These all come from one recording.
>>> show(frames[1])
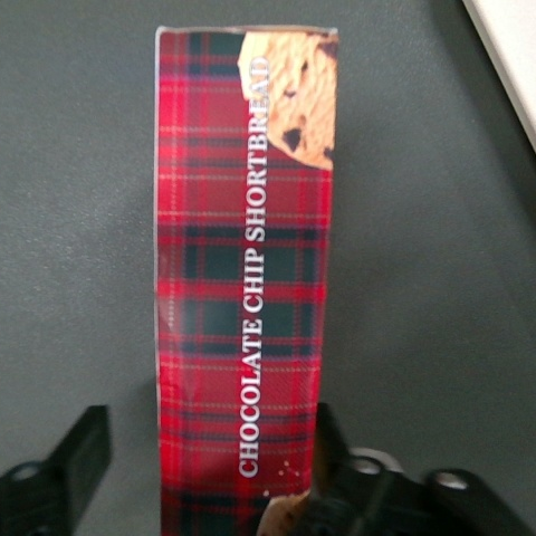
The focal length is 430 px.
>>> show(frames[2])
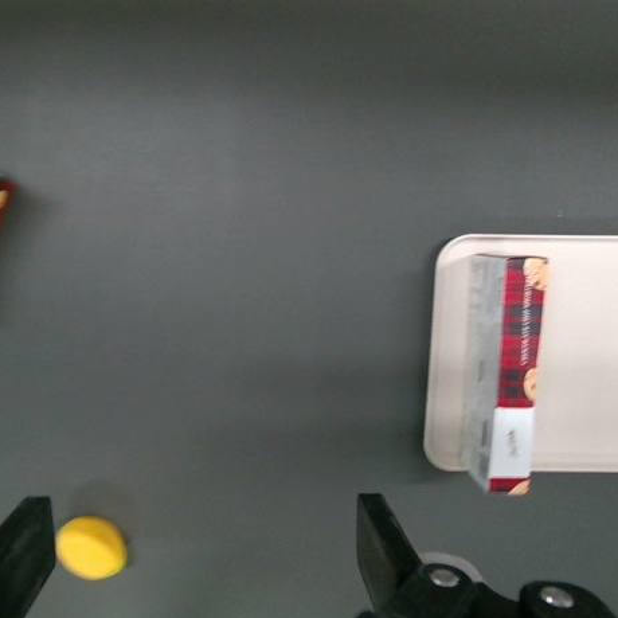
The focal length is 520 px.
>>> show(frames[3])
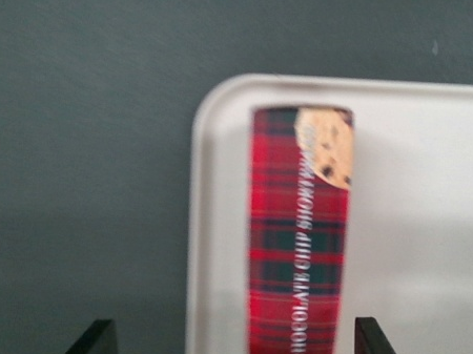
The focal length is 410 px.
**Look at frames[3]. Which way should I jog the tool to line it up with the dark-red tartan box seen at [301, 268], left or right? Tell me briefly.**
Confirmed: right.

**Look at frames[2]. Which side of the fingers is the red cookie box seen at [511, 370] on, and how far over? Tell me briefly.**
I'd say 26.4 cm to the right.

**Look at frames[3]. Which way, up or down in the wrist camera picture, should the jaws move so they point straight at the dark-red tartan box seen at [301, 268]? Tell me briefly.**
Should be up.

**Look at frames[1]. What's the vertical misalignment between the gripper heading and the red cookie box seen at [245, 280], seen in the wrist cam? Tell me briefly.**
I'd say 5.9 cm up.

